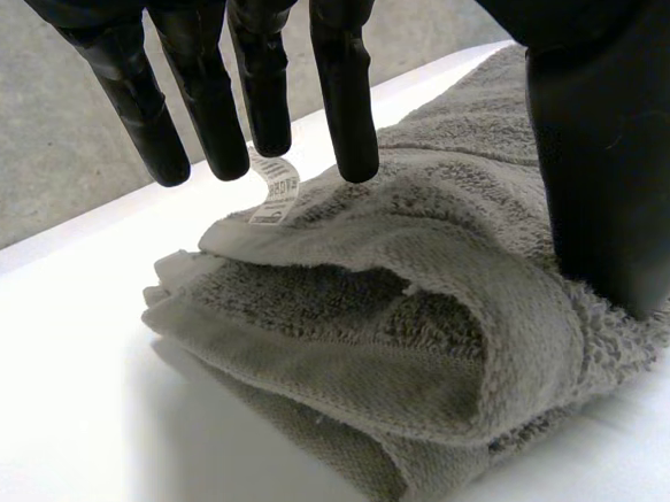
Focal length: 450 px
<question>How far away does point (307, 22) sit from the point where this was shot? Use millimetres.</question>
<answer>Somewhere near 689 millimetres.</answer>
<question>How far away does point (322, 144) sit from the point where this was shot? Use millimetres.</question>
<answer>Somewhere near 515 millimetres.</answer>
<question>How far away does point (0, 446) sit from the point where this was shot? Use millimetres.</question>
<answer>Somewhere near 169 millimetres.</answer>
<question>How far away does point (84, 70) sit from the point where this was shot? Use millimetres.</question>
<answer>Somewhere near 535 millimetres.</answer>
<question>How far away does point (137, 178) sit from the point where this was shot? Use millimetres.</question>
<answer>Somewhere near 589 millimetres.</answer>
<question>How far away does point (10, 465) sit from the point where this was shot? Use millimetres.</question>
<answer>Somewhere near 156 millimetres.</answer>
<question>How far from the camera would you say point (29, 82) is? Use millimetres.</question>
<answer>I'd estimate 507 millimetres.</answer>
<question>What is the direct line distance between point (0, 446) and point (322, 144)? Use millimetres.</question>
<answer>Straight line: 412 millimetres.</answer>
